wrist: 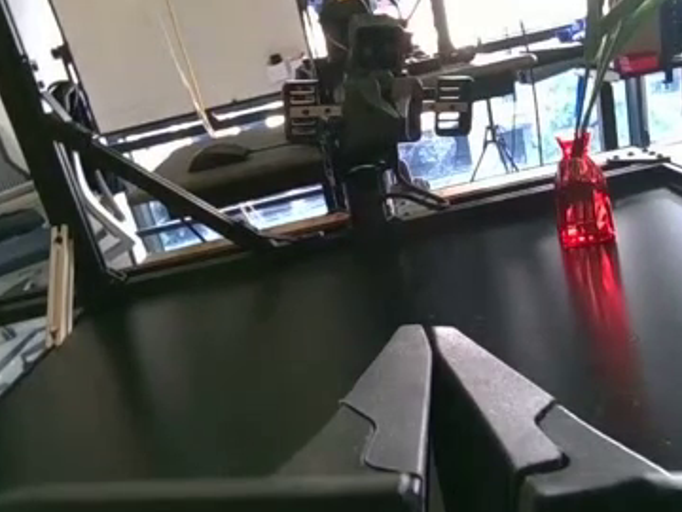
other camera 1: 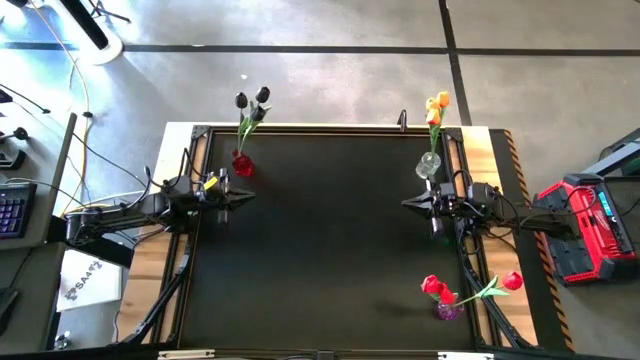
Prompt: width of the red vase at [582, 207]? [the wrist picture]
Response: Around 4.9 cm.

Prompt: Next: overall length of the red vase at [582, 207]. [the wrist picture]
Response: Around 10.5 cm.

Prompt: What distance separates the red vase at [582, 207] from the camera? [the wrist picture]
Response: Around 61.4 cm.

